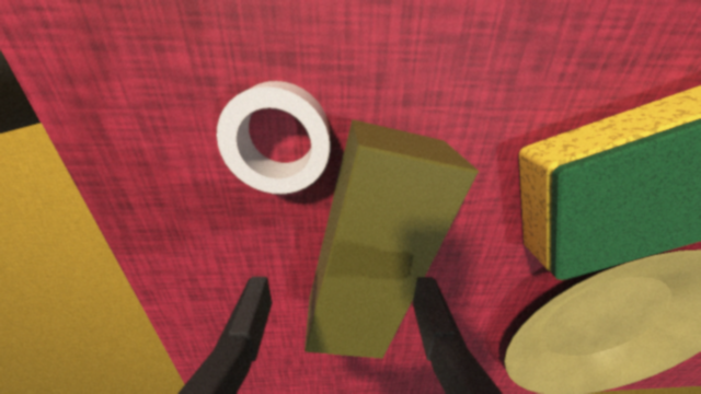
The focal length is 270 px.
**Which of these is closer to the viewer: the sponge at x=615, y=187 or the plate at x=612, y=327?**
sponge

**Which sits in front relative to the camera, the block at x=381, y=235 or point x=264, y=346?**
block at x=381, y=235

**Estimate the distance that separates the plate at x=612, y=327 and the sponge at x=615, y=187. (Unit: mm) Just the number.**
184

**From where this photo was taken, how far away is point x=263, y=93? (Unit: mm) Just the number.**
105

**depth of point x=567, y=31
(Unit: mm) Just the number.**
117

